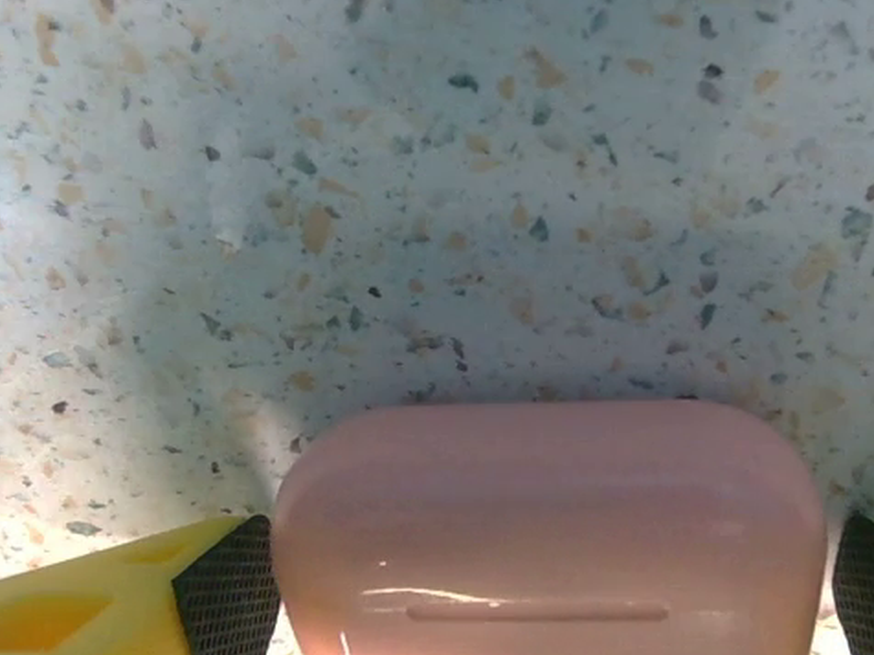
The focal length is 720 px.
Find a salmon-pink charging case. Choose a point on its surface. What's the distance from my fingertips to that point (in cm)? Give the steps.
Where the fingertips would meet: at (556, 553), depth ≈ 9.3 cm
Salmon-pink charging case: at (590, 558), depth ≈ 7.6 cm
Ahead = object depth − fingertip depth = 7.6 − 9.3 = -1.7 cm
Right of the fingertips ≈ 0.3 cm
Down from the fingertips ≈ -0.6 cm
Distance = √(ahead² + right² + down²) = √((-1.7)² + 0.3² + (-0.6)²) = 1.8 cm
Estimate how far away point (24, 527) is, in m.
0.098
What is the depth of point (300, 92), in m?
0.072
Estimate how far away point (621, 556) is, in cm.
7.6
